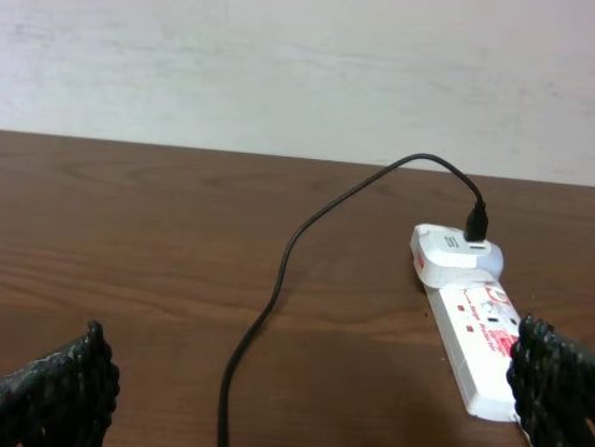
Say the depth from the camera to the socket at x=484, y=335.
11.6 in
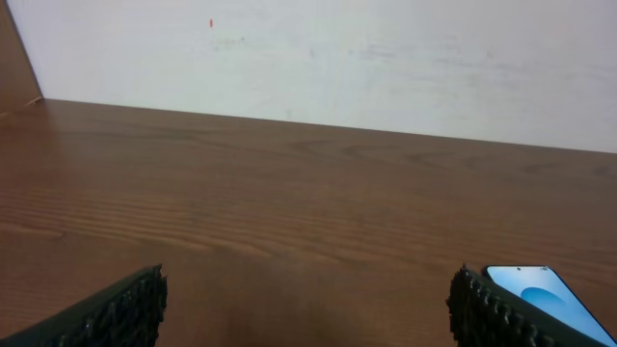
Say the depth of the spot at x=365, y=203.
16.1 in
